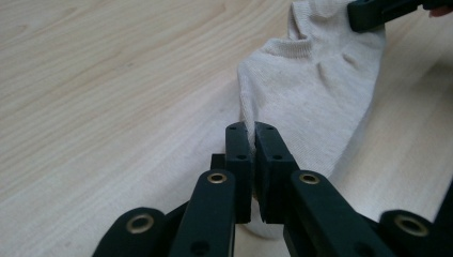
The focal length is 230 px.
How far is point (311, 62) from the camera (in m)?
0.17
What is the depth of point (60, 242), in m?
0.13
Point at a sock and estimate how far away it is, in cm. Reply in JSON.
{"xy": [307, 76], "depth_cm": 16.3}
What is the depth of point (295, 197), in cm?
6.8
